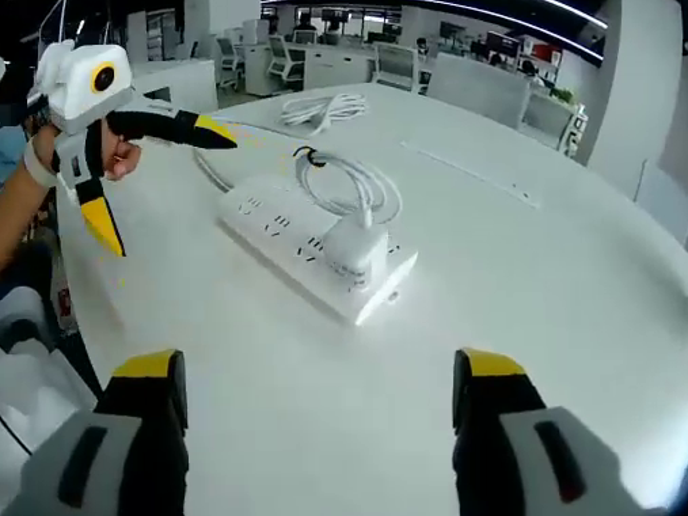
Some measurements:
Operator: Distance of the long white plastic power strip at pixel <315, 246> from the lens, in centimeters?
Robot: That's 24.3 centimeters.
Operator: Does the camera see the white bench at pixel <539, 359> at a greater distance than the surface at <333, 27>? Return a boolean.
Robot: False
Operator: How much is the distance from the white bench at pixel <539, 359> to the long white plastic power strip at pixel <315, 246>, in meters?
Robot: About 0.237 meters apart.
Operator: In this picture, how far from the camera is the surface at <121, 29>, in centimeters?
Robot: Looks like 273.4 centimeters.
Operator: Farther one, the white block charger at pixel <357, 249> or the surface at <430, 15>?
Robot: My answer is the surface at <430, 15>.
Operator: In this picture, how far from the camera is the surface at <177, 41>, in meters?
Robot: Maybe 3.577 meters.
